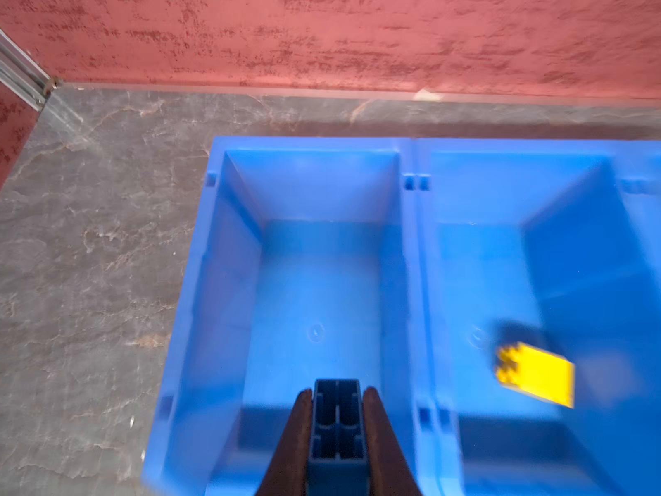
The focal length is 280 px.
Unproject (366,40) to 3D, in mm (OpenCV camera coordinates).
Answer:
(43, -233, 333)

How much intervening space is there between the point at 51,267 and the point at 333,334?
31.2 centimetres

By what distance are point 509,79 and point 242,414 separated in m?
0.48

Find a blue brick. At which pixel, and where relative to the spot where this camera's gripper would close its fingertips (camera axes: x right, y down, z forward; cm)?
(337, 433), offset (0.1, -0.5, -2.2)

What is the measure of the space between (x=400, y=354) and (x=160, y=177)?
1.078 ft

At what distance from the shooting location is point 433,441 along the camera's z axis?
0.14 meters

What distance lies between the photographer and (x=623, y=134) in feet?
1.09

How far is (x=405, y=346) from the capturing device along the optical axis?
17.3cm

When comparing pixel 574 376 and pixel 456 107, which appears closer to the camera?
pixel 574 376

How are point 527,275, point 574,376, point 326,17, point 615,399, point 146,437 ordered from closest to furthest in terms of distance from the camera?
point 615,399, point 574,376, point 146,437, point 527,275, point 326,17

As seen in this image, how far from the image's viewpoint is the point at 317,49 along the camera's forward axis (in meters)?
0.35

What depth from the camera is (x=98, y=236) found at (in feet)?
1.04

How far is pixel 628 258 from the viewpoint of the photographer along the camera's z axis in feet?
0.60

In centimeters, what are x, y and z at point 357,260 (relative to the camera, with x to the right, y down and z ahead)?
(2.8, 1.2, 29.0)

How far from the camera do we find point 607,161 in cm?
19.8

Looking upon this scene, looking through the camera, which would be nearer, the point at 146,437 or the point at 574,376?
the point at 574,376

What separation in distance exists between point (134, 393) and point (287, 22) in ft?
1.30

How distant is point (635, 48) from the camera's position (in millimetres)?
313
